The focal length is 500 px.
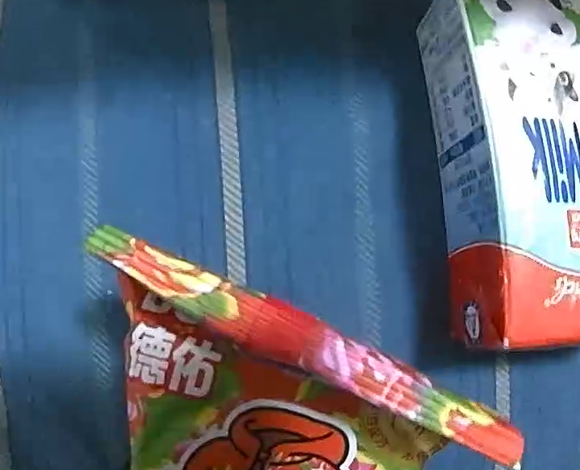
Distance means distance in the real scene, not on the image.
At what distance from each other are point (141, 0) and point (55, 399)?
0.365 feet

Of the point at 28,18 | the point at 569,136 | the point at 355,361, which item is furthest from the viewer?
the point at 28,18

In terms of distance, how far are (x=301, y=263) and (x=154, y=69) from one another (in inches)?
2.52

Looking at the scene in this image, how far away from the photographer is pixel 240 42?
0.414 ft

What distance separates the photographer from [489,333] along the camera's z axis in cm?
10.1

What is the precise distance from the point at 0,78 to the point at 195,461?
0.382ft

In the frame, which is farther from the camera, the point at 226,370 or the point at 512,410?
the point at 512,410

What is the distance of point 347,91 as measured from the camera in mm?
127

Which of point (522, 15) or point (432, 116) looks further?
point (432, 116)

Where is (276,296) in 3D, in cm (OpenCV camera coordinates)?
(-0.3, 1.5, 11.8)

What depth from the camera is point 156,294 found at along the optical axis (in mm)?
80

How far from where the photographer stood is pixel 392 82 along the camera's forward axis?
0.419 ft

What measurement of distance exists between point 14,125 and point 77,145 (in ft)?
0.070

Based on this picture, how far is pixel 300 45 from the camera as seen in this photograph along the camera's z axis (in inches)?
5.01

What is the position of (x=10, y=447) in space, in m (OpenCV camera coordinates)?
(-0.075, 0.054, 0.108)

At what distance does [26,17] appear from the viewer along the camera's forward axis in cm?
12.3

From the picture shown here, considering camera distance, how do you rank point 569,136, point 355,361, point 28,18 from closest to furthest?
point 355,361 < point 569,136 < point 28,18

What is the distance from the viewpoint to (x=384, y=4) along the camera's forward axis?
131mm

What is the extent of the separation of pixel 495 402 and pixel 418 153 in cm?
6.9

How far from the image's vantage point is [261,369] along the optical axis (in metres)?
0.082

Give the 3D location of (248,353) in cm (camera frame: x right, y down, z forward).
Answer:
(-0.7, 2.0, 8.2)

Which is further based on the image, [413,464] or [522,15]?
[522,15]

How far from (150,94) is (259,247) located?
50mm
